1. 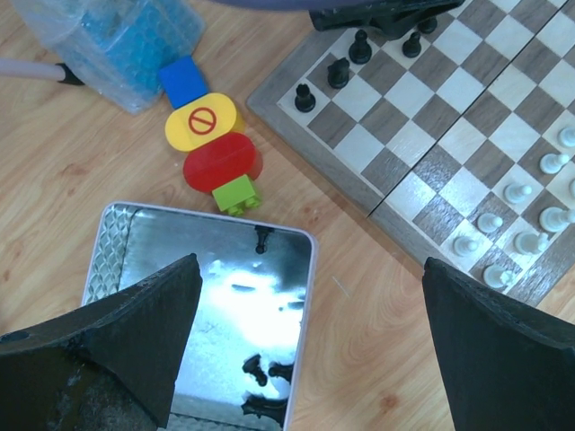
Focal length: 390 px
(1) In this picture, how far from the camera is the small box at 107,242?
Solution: 32.6 cm
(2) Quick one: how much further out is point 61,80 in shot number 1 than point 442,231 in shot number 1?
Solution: 5.8 cm
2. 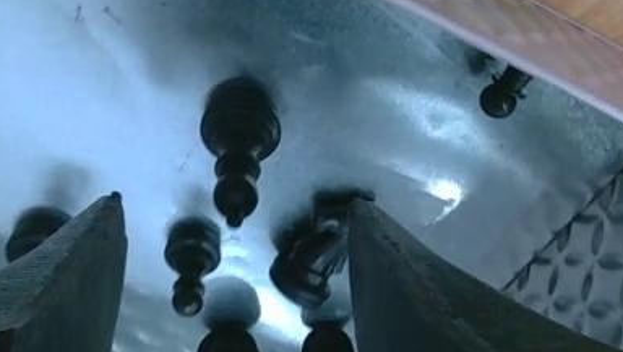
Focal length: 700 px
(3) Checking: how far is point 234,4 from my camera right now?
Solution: 15.4 cm
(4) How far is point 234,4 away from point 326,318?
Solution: 10.7 cm
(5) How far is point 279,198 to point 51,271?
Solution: 9.7 cm
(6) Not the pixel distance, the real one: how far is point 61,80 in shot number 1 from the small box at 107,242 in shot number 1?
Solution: 15.6 cm
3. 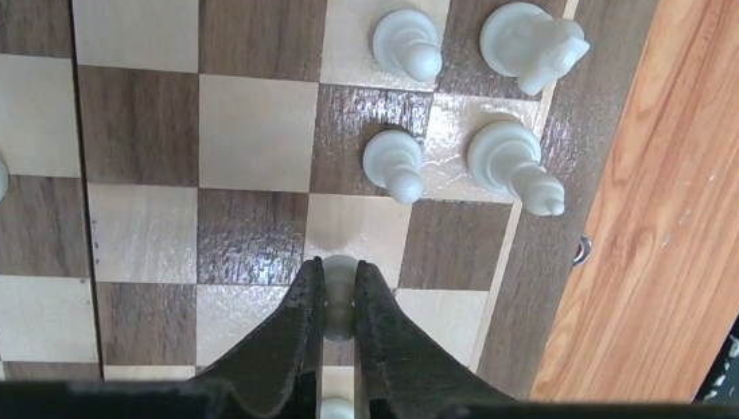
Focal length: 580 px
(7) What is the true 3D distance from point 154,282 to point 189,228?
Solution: 2.0 cm
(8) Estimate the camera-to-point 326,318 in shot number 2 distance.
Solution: 22.0 cm
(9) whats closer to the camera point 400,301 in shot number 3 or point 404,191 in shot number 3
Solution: Point 404,191 in shot number 3
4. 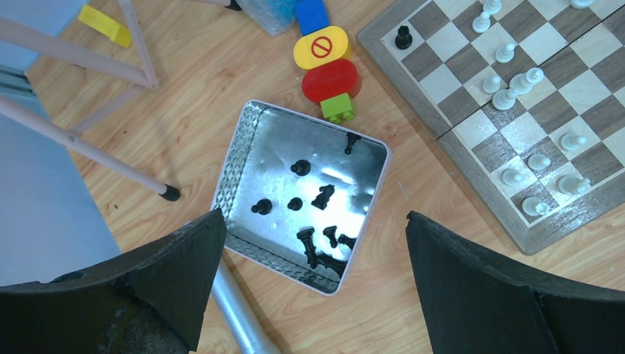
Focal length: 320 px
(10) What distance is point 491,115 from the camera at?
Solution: 31.0 cm
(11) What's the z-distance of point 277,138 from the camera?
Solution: 39.5 cm
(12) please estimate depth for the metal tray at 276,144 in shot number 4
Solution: 39.6 cm
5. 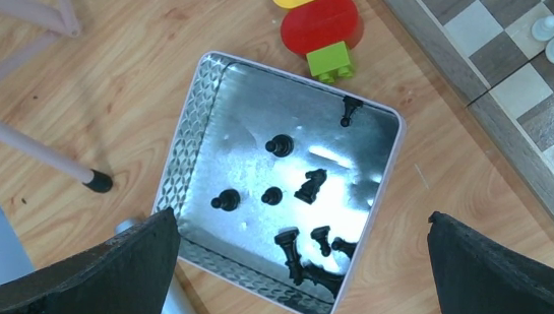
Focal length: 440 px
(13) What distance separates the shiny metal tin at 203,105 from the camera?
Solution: 39.1 cm
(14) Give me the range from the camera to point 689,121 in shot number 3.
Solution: 19.7 cm
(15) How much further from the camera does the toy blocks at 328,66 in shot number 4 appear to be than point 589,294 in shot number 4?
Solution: 28.8 cm
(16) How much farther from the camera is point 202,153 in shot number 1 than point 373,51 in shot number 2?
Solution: 16.5 cm
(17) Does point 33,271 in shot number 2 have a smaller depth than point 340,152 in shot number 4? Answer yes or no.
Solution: Yes
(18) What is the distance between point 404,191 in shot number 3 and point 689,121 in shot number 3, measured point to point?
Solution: 11.7 cm
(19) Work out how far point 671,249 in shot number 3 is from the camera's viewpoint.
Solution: 22.0 cm
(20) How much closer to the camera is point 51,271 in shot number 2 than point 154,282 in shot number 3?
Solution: 6.7 cm
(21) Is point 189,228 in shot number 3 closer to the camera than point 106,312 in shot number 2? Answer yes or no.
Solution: No
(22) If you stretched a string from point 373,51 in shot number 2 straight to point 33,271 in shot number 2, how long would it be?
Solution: 9.5 cm
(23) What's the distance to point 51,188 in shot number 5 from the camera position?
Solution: 47.4 cm
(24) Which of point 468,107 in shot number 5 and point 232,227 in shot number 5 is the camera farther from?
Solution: Point 232,227 in shot number 5
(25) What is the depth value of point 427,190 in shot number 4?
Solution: 35.2 cm
